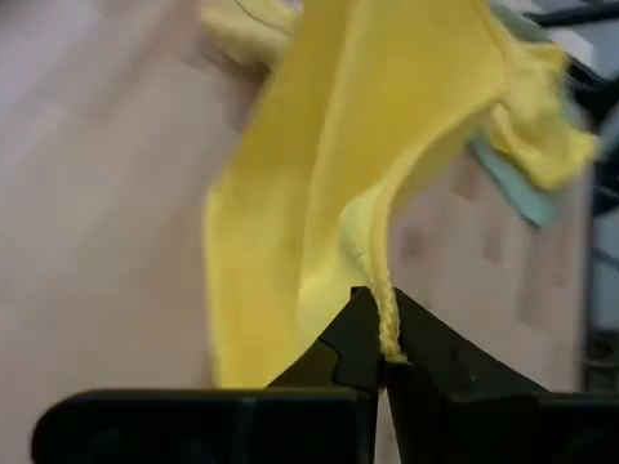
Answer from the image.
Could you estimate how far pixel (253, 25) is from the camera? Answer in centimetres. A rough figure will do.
About 43 centimetres.

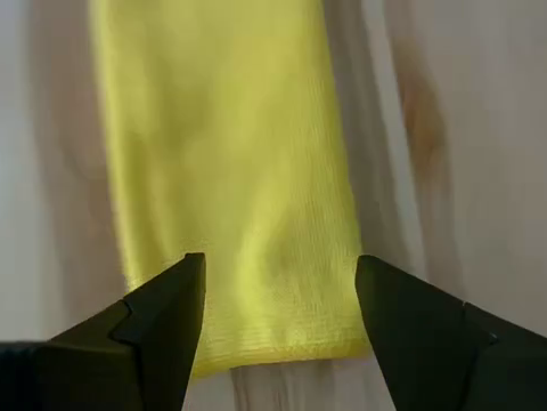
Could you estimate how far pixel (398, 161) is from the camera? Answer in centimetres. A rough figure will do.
About 16 centimetres.

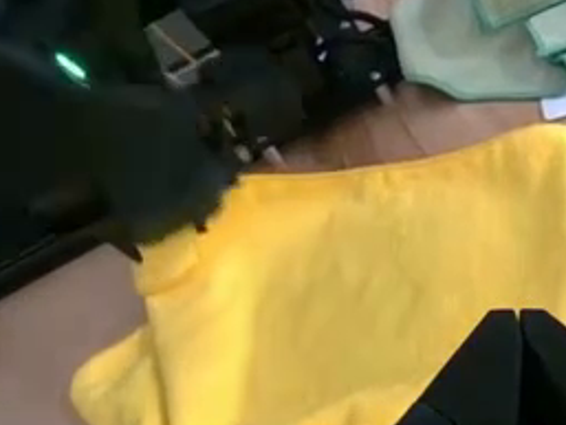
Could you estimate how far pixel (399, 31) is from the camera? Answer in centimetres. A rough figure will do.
About 58 centimetres.

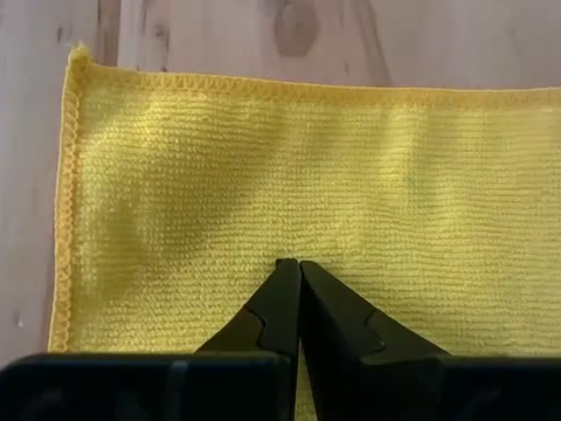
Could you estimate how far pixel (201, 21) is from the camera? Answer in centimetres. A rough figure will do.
About 14 centimetres.

